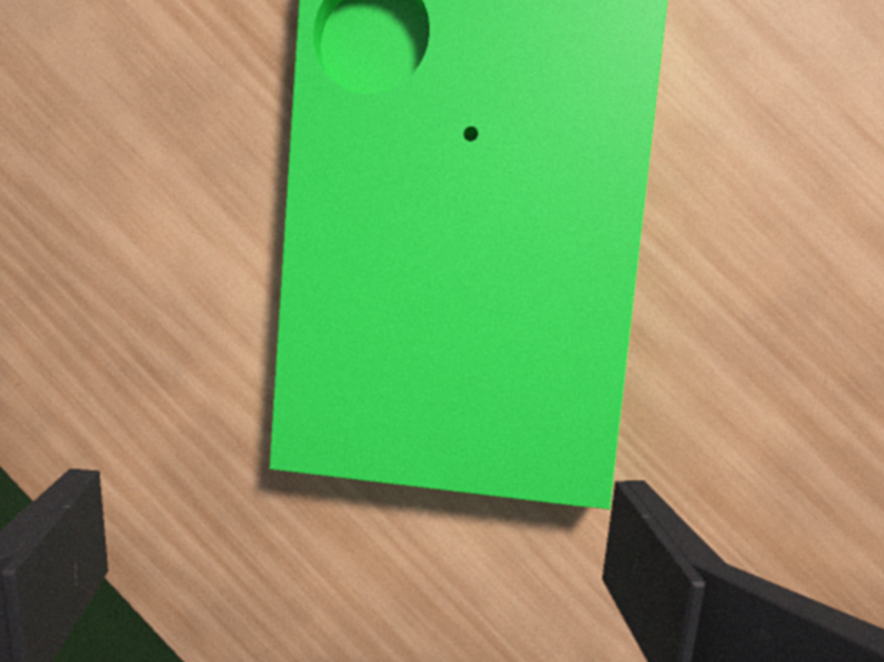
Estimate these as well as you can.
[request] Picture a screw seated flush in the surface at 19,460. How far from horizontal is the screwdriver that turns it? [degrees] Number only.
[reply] 90
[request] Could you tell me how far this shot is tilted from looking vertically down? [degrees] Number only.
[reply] 5
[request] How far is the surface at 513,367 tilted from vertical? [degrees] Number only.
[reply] 90
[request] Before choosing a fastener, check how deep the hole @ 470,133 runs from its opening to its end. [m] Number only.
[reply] 0.011
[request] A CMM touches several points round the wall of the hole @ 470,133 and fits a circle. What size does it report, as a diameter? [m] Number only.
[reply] 0.006
